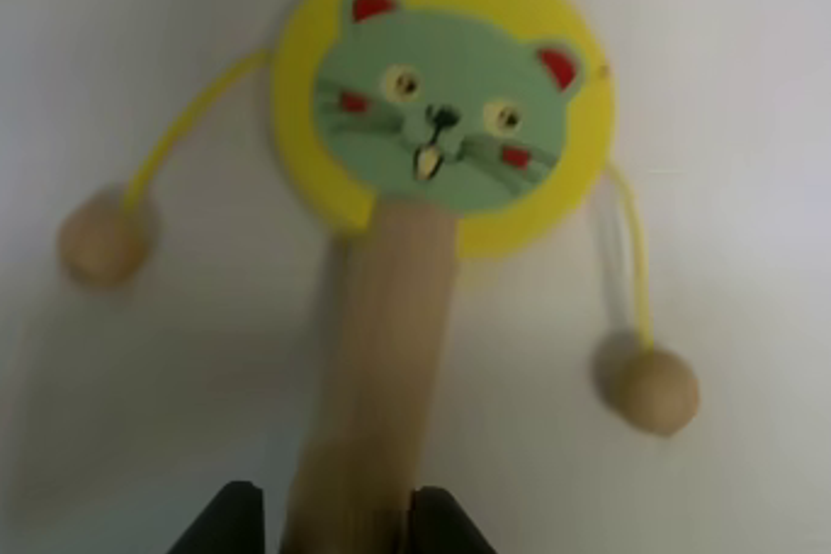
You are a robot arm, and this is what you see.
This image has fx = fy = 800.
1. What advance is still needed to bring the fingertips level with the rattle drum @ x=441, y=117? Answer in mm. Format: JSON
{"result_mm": 36}
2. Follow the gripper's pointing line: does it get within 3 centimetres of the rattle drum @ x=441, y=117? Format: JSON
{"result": false}
